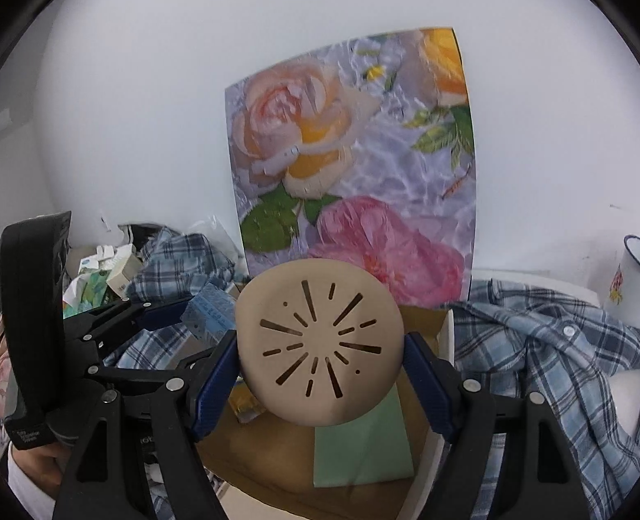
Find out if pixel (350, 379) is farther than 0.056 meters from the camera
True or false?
true
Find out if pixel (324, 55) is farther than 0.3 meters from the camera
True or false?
false
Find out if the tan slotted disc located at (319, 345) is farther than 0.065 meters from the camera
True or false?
true
